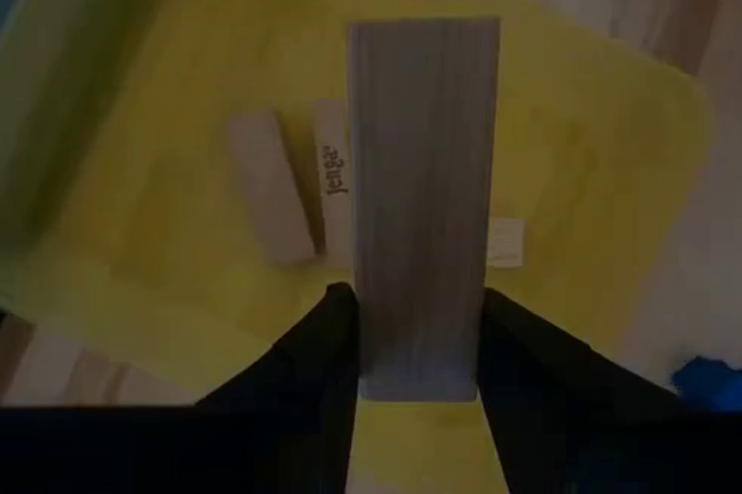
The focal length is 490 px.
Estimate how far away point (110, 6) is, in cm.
21.9
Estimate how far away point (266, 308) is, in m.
0.240
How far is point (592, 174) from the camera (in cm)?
24.4
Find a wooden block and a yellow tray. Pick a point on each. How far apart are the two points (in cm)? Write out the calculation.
Wooden block: at (422, 210), depth ≈ 8.9 cm
Yellow tray: at (72, 179), depth ≈ 23.7 cm
Difference in the image plane ≈ 15.9 cm
Depth difference = 23.7 − 8.9 = 14.8 cm
Distance = √(difference in the image plane² + depth difference²) = √(15.9² + 14.8²) = 21.7 cm
